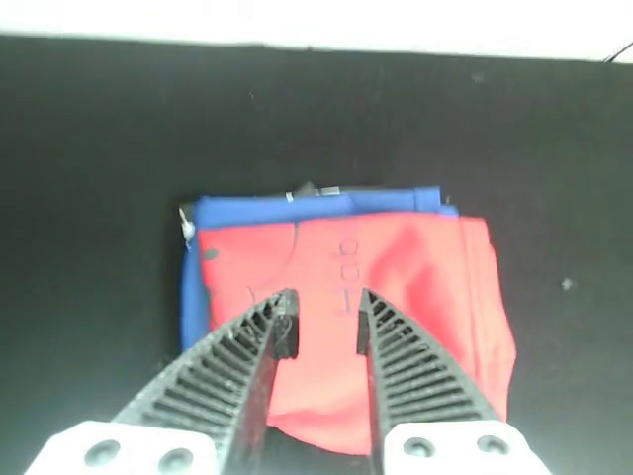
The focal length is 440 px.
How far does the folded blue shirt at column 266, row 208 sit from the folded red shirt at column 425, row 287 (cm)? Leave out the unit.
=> 11.1
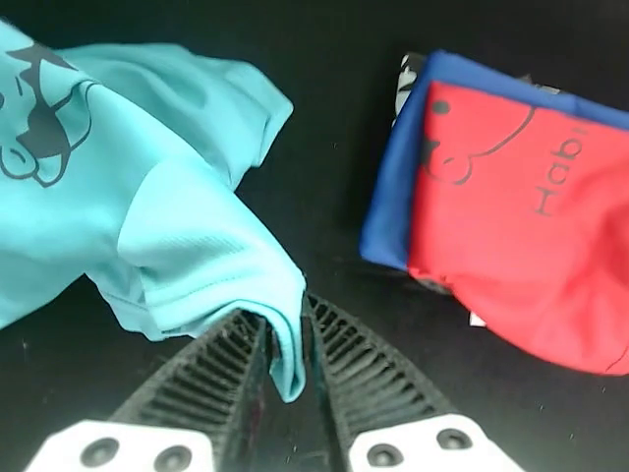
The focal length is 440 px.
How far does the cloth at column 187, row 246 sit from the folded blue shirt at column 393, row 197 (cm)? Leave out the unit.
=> 16.8
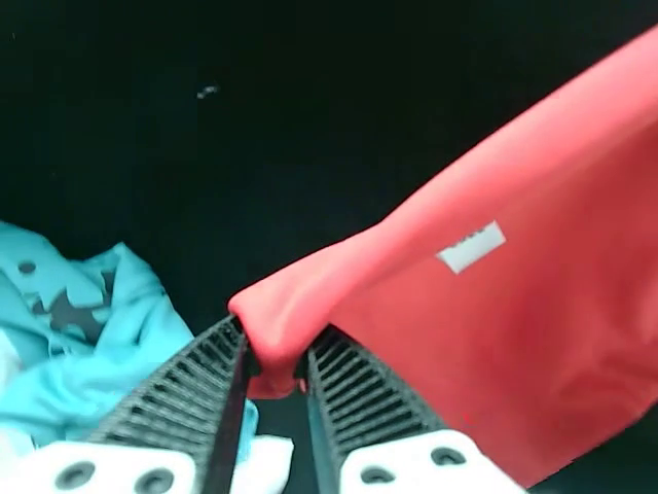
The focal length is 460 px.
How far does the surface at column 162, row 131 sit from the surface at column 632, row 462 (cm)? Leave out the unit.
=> 37.9
